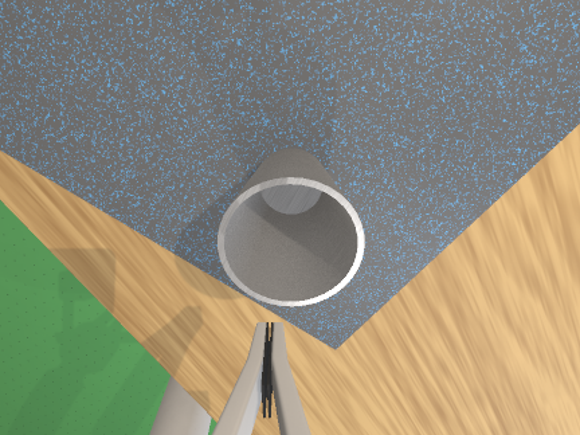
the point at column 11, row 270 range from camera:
118.4 centimetres
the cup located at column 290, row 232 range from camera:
23.6 centimetres
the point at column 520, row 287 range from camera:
28.6 centimetres
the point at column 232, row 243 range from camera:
18.6 centimetres
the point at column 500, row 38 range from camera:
21.5 centimetres
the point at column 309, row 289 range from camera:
19.0 centimetres
